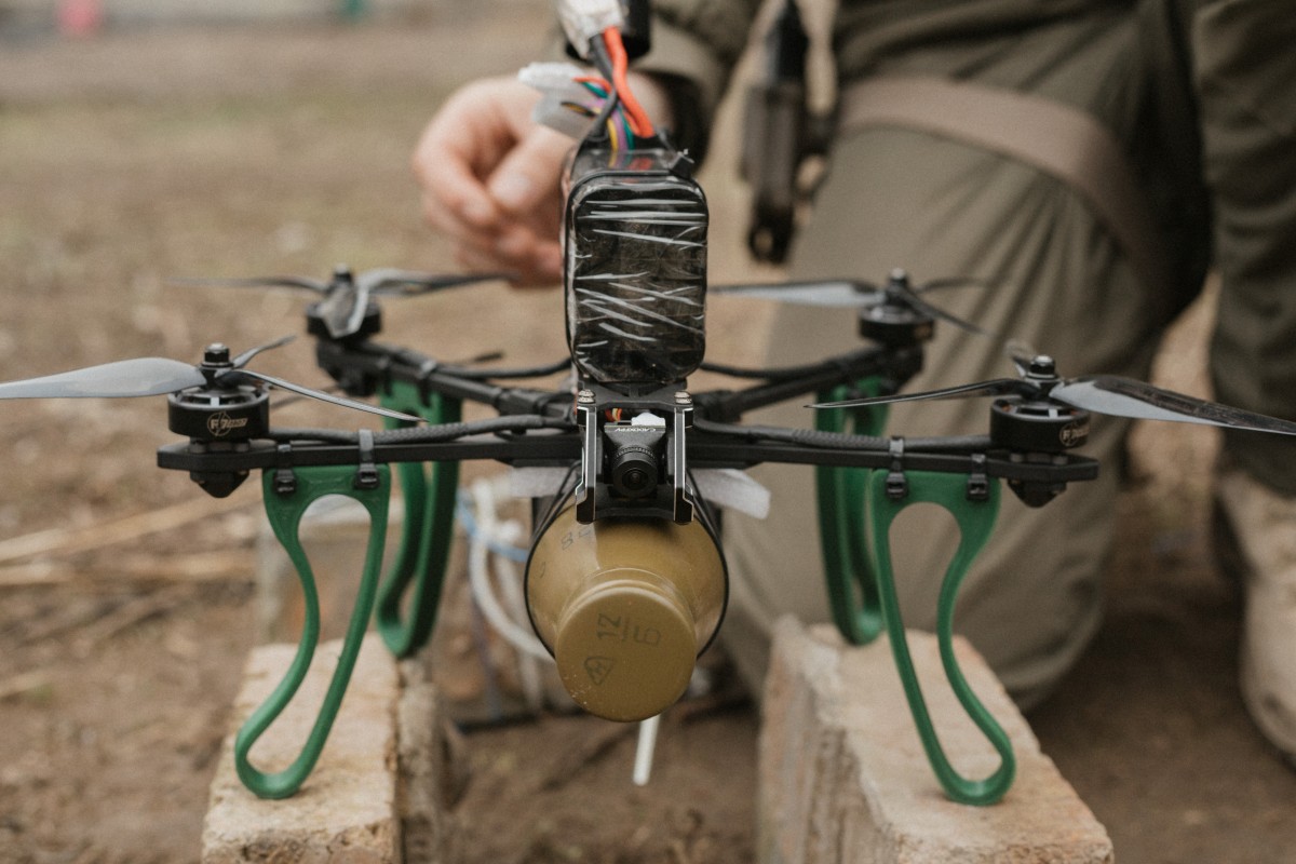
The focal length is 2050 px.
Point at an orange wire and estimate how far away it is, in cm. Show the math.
Position in the image: (623, 83)
Opposite edges: (608, 27), (644, 137)
Size in the image = √((644 − 608)² + (137 − 27)²) = 116 px
Physical size ≈ 4.3 cm
Distance from the camera = focal length × physical size ÷ size in the image = 2050 × 4.3 ÷ 116 = 76.0 cm
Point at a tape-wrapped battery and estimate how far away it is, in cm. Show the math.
Position in the image: (634, 267)
Opposite edges: (629, 150), (639, 389)
Size in the image = √((639 − 629)² + (389 − 150)²) = 239 px
Physical size ≈ 8.2 cm
Distance from the camera = focal length × physical size ÷ size in the image = 2050 × 8.2 ÷ 239 = 70.3 cm
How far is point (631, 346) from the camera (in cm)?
70.5
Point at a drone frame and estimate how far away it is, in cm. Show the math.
Position in the image: (571, 444)
Opposite edges: (157, 457), (1090, 476)
Size in the image = √((1090 − 157)² + (476 − 457)²) = 933 px
Physical size ≈ 34.6 cm
Distance from the camera = focal length × physical size ÷ size in the image = 2050 × 34.6 ÷ 933 = 76.0 cm
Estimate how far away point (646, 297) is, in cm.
70.0
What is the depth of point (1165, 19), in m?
1.122
